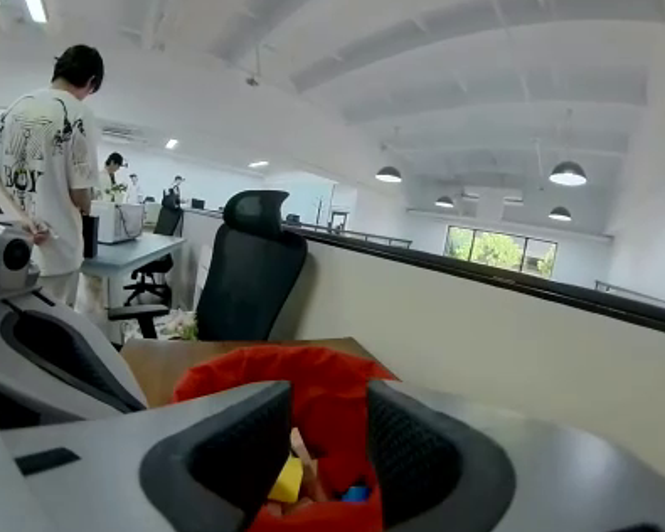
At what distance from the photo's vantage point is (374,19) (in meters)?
2.371

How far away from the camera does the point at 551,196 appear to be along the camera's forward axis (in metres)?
4.385

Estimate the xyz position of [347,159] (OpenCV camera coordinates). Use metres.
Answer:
(0.344, -2.409, 5.424)

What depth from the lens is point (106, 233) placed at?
1231 millimetres

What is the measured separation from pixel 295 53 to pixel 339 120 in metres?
1.960

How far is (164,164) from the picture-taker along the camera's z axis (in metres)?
4.597

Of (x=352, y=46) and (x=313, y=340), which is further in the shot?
(x=352, y=46)

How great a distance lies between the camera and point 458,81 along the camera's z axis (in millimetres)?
3100

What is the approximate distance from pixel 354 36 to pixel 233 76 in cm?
239.6

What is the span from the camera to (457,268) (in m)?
0.563

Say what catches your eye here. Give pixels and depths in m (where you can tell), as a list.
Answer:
- black office chair (250, 270): 0.907 m
- yellow block (287, 482)
- person (51, 180)

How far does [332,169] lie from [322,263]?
5.012 metres

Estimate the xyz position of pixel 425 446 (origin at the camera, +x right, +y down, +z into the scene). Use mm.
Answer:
(29, 57, 69)

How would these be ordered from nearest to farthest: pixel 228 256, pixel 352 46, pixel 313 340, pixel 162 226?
1. pixel 313 340
2. pixel 228 256
3. pixel 162 226
4. pixel 352 46

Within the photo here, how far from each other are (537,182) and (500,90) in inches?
106.12

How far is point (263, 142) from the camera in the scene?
464.9 cm

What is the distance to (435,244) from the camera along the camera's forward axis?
5.627 m

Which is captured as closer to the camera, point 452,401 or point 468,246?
point 452,401
